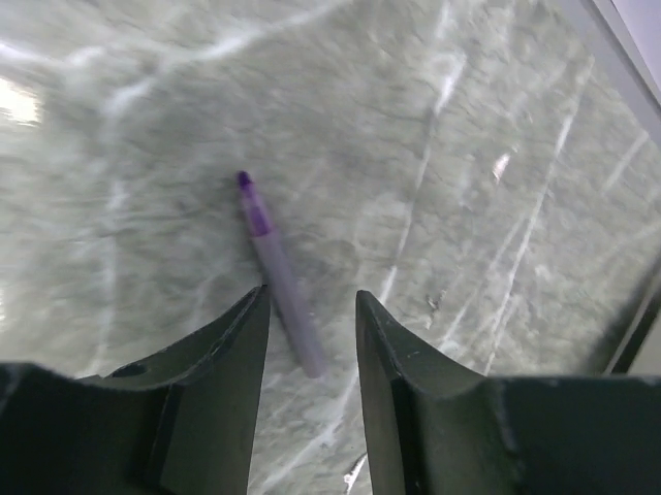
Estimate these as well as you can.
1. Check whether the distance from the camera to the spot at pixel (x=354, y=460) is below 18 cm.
no
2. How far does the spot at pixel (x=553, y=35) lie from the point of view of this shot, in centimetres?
22 cm
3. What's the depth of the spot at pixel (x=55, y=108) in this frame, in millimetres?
125 mm
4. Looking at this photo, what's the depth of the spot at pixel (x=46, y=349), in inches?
6 in
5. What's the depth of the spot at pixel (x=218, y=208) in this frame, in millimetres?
157 mm
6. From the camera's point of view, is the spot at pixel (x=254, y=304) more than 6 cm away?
yes
